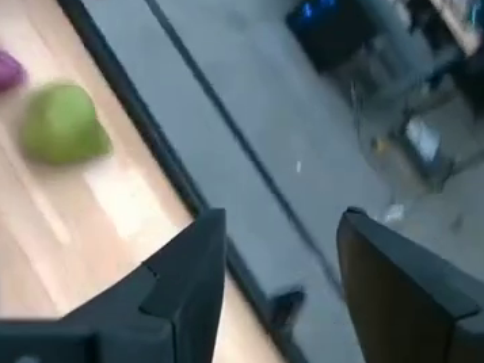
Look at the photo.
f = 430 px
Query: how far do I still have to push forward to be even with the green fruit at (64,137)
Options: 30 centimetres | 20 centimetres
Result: 30 centimetres
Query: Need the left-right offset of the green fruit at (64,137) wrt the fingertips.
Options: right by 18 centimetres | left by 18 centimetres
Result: left by 18 centimetres
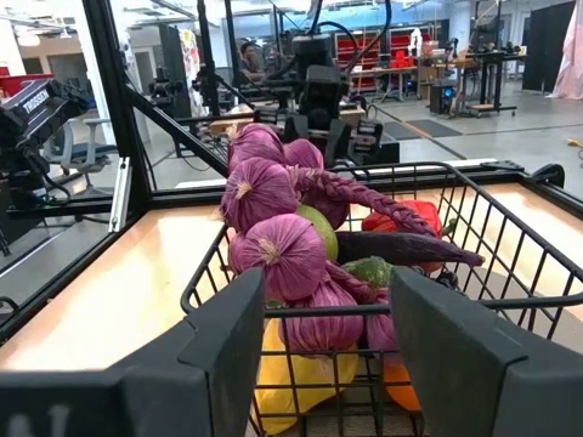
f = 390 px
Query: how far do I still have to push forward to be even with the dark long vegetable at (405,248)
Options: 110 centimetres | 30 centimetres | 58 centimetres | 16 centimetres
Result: 16 centimetres
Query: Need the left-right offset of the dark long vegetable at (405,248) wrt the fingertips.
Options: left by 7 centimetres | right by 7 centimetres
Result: right by 7 centimetres
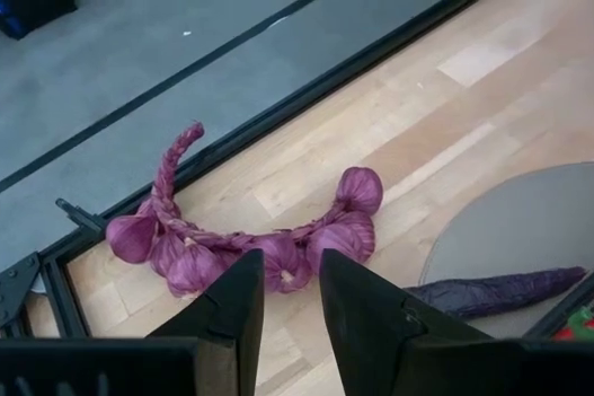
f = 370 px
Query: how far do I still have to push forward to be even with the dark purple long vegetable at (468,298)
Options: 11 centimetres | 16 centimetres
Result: 16 centimetres
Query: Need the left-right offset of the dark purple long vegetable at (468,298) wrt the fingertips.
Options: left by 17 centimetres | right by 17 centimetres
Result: right by 17 centimetres
